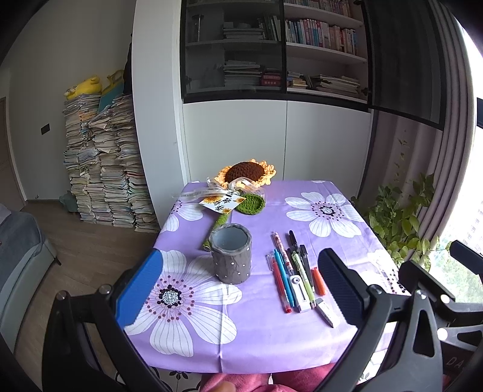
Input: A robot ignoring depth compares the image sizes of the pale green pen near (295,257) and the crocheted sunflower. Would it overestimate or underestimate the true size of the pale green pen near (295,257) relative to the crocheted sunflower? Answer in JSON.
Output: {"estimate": "overestimate"}
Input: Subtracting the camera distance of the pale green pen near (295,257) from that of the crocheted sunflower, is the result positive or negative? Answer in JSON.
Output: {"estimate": "positive"}
